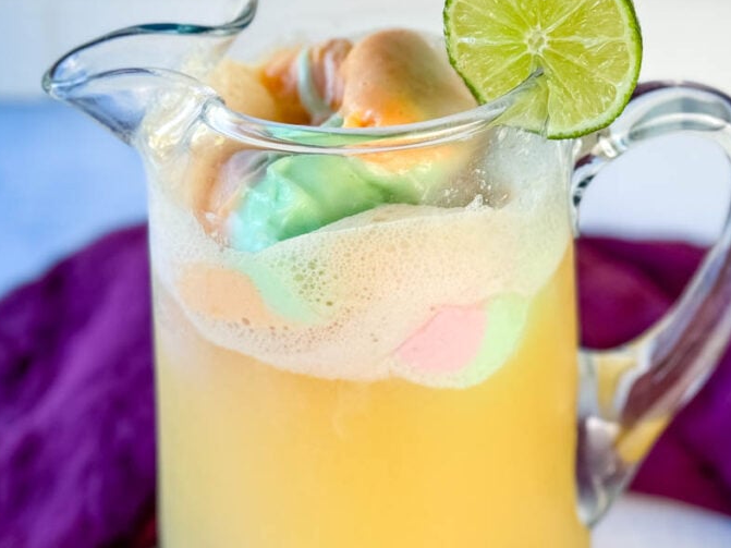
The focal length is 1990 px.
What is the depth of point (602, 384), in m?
0.578
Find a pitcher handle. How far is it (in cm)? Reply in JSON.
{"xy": [702, 306], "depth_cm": 57.0}
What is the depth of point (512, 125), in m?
0.482
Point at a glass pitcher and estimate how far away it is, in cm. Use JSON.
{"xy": [387, 400], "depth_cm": 48.7}
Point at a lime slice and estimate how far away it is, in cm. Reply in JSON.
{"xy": [545, 29], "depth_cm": 48.4}
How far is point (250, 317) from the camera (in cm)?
48.6
